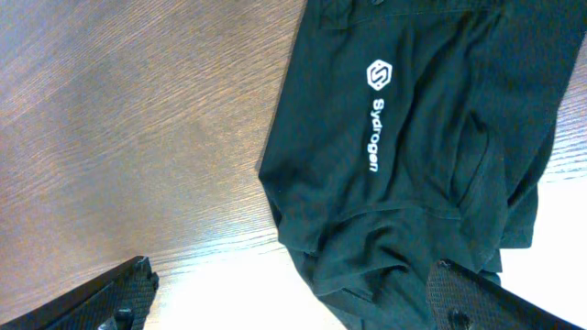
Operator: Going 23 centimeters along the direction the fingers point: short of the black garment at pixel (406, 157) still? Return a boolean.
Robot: false
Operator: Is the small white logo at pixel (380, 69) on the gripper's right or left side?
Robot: right
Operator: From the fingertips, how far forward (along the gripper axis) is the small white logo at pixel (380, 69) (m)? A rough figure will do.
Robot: 0.18 meters
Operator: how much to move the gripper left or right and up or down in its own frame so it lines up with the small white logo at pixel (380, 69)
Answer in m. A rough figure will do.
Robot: 0.07 meters to the right, then 0.04 meters up
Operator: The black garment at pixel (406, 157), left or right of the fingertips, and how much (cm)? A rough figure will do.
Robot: 9 centimeters to the right
